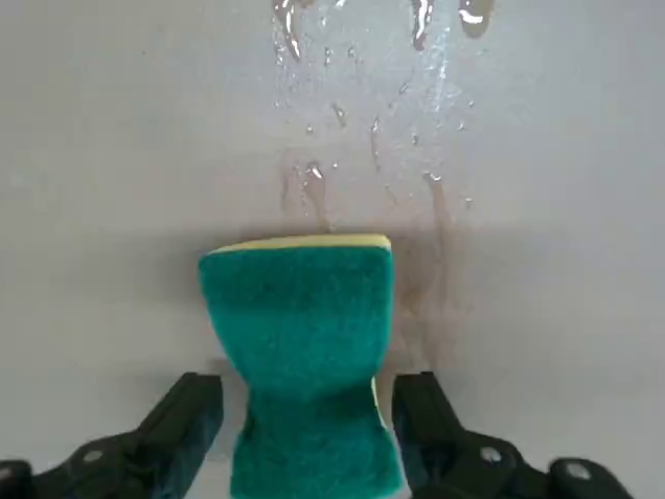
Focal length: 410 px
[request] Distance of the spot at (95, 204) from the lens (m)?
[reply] 0.168
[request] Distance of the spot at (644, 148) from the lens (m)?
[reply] 0.146
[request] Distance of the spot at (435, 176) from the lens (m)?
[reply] 0.154
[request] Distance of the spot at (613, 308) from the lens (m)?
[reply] 0.159
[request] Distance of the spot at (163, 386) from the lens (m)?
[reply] 0.183
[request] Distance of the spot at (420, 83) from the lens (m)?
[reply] 0.148
